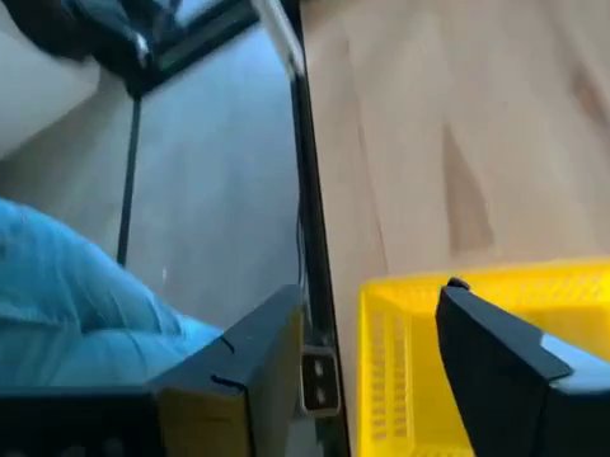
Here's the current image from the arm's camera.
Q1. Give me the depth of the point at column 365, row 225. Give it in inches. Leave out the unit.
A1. 14

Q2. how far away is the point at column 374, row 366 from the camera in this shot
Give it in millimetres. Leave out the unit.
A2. 266

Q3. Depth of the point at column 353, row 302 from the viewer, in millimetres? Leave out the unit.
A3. 334

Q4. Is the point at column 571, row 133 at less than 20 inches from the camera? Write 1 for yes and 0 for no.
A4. 1

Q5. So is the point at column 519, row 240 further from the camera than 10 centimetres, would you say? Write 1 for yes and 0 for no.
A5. 1

